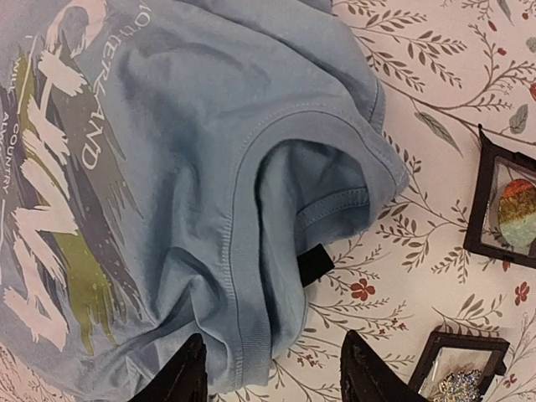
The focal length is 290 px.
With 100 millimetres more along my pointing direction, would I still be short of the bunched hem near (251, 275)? No.
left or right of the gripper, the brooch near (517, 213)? Right.
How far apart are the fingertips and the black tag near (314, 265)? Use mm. 72 millimetres.
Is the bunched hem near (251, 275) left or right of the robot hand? Left.
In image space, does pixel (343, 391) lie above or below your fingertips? Below.
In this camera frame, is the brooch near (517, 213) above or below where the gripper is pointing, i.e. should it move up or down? Up.
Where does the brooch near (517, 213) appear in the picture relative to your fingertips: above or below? Above.
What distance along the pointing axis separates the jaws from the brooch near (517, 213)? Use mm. 51 millimetres.
